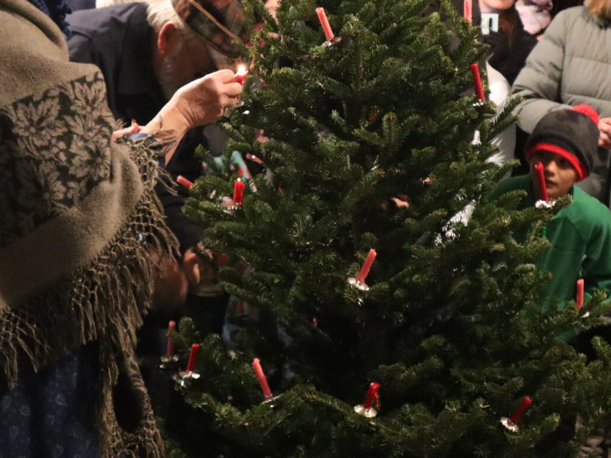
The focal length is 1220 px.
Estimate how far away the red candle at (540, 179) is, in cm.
364.8
